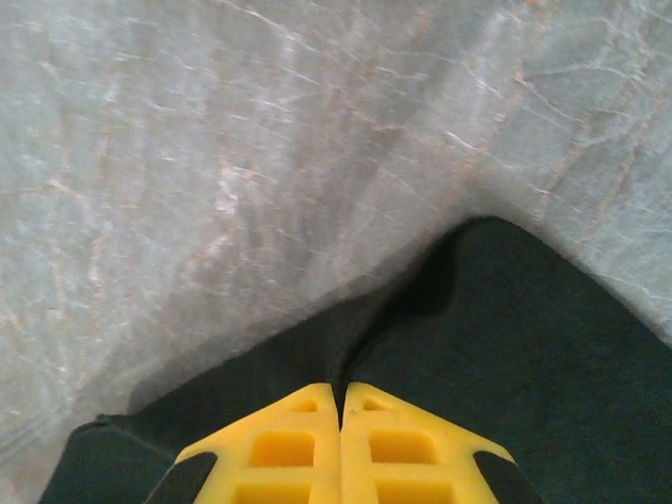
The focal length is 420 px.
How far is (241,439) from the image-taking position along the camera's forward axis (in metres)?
0.07

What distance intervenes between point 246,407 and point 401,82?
19.0cm

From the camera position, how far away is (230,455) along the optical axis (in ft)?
0.21

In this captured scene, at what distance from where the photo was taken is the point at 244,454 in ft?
0.21

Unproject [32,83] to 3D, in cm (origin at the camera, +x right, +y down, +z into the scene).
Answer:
(-16.9, -9.4, 23.2)

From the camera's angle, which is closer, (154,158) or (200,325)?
(154,158)

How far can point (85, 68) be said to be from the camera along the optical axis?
8.24 inches

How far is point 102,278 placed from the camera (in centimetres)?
26.7

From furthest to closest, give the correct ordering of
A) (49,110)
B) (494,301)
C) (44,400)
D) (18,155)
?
(44,400) → (18,155) → (49,110) → (494,301)

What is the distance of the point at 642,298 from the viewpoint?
133 mm

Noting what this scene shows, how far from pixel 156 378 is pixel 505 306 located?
0.23 metres

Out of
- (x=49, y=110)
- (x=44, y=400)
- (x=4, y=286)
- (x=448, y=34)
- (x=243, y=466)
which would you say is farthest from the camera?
(x=44, y=400)

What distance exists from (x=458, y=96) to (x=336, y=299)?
9.9 cm

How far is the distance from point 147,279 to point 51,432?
0.867ft

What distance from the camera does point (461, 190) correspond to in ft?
0.48

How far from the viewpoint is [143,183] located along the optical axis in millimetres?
219

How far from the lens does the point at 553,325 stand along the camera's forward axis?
0.15m

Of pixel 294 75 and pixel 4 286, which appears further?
pixel 4 286

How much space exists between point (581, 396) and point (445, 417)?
2.15 inches

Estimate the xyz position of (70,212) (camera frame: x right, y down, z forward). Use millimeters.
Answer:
(-164, -24, 258)

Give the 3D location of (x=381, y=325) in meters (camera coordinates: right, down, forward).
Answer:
(0.020, 0.032, 0.182)

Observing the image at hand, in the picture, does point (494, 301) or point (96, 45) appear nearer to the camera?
point (494, 301)

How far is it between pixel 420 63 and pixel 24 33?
217 millimetres
